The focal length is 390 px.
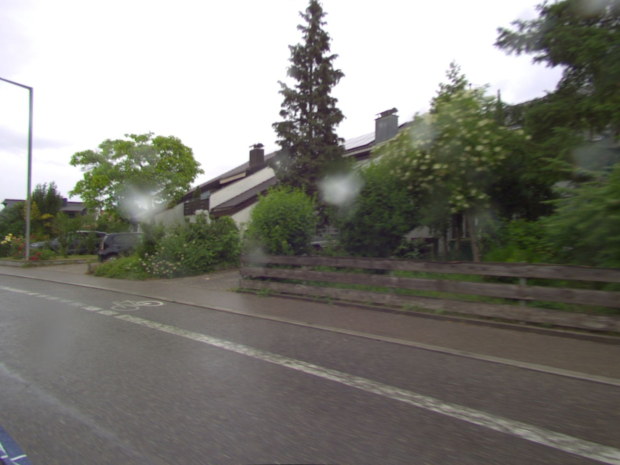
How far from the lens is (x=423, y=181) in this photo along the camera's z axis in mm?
8810

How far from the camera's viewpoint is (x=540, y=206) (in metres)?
10.7

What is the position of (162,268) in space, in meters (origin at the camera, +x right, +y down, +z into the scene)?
(-4.71, 1.12, 12.13)

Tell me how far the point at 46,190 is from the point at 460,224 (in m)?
26.4

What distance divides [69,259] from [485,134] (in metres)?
19.2

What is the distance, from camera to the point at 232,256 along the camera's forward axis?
45.8 ft

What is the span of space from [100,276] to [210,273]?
4048 mm

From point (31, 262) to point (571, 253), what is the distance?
20365 mm

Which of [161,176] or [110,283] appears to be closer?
[110,283]

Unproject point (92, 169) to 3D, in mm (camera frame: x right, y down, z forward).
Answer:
(-12180, -3408, 21155)

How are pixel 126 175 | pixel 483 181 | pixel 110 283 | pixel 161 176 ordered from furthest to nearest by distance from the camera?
pixel 126 175
pixel 161 176
pixel 110 283
pixel 483 181

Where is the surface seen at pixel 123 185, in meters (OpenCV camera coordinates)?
(-9.71, -2.35, 19.68)

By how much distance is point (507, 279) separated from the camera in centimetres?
629

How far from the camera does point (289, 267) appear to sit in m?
8.31

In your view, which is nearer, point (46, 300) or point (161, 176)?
point (46, 300)

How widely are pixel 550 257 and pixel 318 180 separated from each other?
391 inches

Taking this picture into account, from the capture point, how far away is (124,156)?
23463mm

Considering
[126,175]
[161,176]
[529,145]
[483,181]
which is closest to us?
[529,145]

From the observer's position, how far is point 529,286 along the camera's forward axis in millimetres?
5469

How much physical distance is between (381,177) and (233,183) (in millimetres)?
20112

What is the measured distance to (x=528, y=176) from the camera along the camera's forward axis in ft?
28.4

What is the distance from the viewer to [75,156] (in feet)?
67.1

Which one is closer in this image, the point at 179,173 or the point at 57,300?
the point at 57,300
